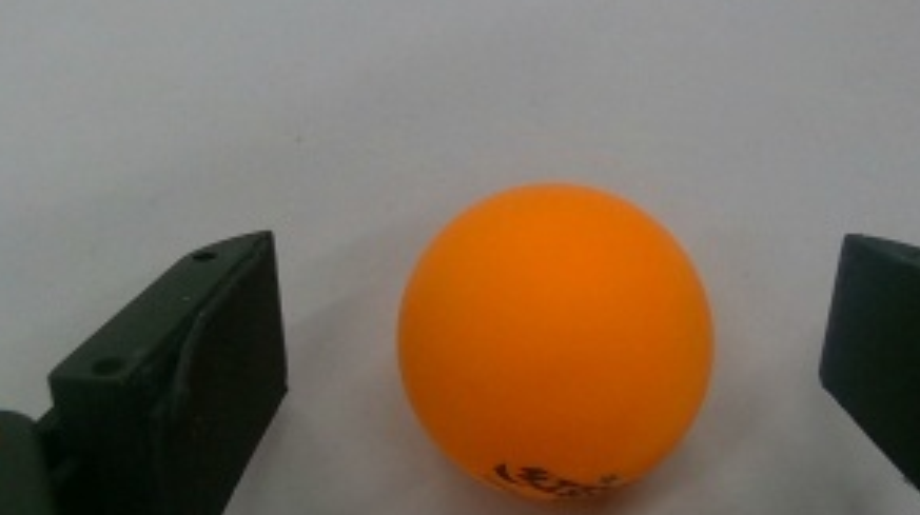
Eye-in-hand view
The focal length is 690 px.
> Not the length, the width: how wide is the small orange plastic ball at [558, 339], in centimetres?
3.9 cm
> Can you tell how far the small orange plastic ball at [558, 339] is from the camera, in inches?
3.0 in
